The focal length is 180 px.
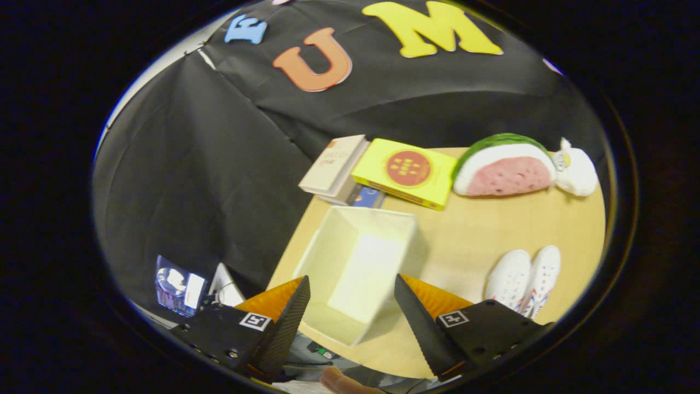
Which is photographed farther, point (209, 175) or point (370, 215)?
point (209, 175)

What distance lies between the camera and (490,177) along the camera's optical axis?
307 mm

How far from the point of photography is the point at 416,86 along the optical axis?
0.427 metres

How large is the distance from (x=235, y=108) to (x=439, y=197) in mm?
1010

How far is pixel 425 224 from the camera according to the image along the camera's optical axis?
43.1cm

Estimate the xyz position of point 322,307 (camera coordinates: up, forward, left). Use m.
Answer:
(-0.305, 0.353, 0.080)

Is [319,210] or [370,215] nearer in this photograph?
[370,215]

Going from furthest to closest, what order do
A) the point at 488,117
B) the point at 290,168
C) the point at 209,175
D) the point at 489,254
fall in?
the point at 290,168 > the point at 209,175 > the point at 488,117 > the point at 489,254

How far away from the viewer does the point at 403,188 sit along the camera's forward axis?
0.447m

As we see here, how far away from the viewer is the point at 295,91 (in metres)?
0.585

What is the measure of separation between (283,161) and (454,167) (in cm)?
83.0

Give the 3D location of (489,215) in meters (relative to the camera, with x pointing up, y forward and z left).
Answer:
(-0.046, 0.348, -0.340)

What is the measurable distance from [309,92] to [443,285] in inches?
34.13

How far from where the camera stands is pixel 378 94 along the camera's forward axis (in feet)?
1.688

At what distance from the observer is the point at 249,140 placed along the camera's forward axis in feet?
2.404

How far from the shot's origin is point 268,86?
0.571 metres

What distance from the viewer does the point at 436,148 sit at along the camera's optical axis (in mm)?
628

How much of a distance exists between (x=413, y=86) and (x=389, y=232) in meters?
0.524

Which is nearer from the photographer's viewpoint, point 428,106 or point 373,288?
point 373,288

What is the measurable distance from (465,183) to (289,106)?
0.789 m

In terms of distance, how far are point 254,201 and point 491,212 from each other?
3.300ft

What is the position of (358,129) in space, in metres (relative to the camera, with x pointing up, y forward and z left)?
(0.342, 0.697, -0.014)

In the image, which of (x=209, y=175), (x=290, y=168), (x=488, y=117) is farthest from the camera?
(x=290, y=168)
